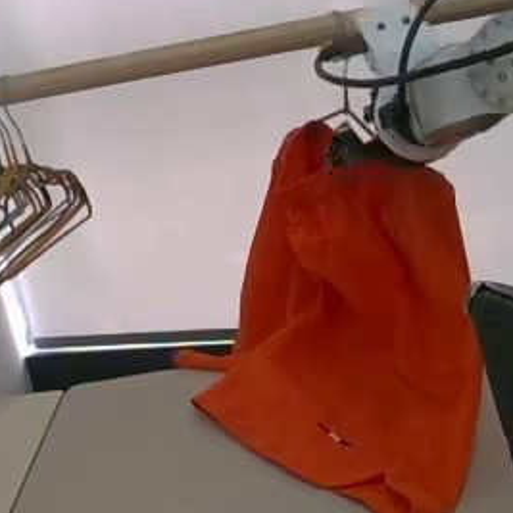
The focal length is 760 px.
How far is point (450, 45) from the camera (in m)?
0.475
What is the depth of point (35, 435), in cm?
69.6
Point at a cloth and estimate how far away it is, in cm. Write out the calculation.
Pixel: (350, 383)
Edges: (294, 473), (442, 177)
Size in the image = √((442 − 294)² + (473 − 177)²) = 331 px
True size ≈ 24.3 cm
Depth = focal length × true size / size in the image = 760 × 24.3 / 331 = 55.8 cm
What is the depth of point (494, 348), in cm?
10.1
